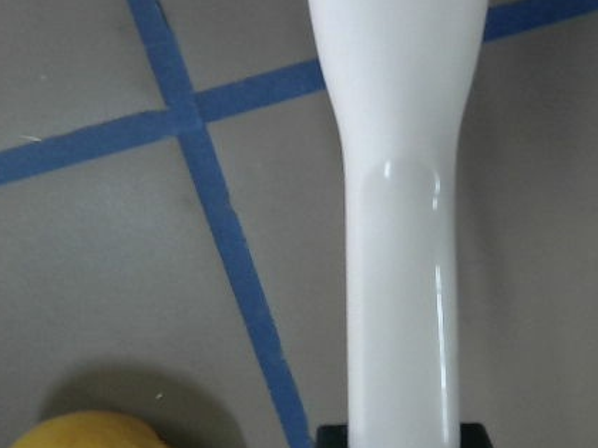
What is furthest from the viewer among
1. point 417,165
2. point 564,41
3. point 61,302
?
point 61,302

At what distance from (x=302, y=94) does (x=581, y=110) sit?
9.1 cm

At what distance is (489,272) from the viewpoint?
0.228m

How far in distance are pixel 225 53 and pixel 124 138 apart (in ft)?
0.137

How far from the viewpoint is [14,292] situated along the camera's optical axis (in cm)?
22.9

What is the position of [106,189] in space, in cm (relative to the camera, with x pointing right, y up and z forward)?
(-6.2, 1.1, 21.8)

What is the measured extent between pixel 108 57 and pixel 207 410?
0.127 m

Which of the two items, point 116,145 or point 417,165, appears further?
point 116,145

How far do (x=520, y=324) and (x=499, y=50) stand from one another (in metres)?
0.098

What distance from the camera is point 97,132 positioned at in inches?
8.34

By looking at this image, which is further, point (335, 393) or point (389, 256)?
point (335, 393)

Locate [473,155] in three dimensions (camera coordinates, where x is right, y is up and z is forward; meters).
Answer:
(0.058, 0.023, 0.215)

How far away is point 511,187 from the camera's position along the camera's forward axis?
0.717 feet

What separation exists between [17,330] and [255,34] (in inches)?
5.06

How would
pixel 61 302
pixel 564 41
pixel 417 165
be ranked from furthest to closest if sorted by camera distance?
1. pixel 61 302
2. pixel 564 41
3. pixel 417 165

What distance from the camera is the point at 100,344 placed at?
0.772 ft

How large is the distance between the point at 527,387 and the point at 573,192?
0.252 feet

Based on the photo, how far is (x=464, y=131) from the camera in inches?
8.36

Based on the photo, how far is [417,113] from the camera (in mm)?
136

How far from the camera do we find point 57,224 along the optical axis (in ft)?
0.725

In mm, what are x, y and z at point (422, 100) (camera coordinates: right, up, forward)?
(26, 26, 136)

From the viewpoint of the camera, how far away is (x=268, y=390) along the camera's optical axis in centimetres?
24.2

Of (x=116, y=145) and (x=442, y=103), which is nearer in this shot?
(x=442, y=103)
